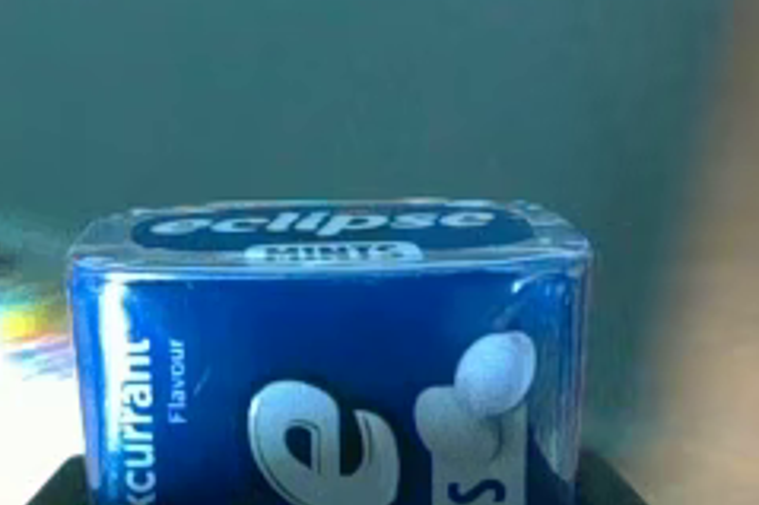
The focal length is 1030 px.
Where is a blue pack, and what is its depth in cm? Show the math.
Location: (331, 344)
Endpoints: (87, 468), (573, 468)
Apparent size = 573 - 87 = 486 px
Physical size: about 3.6 cm
Depth = focal length * physical size / apparent size = 1030 * 3.6 / 486 = 7.6 cm
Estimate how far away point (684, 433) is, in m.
0.26
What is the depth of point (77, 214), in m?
0.21
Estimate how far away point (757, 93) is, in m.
0.27
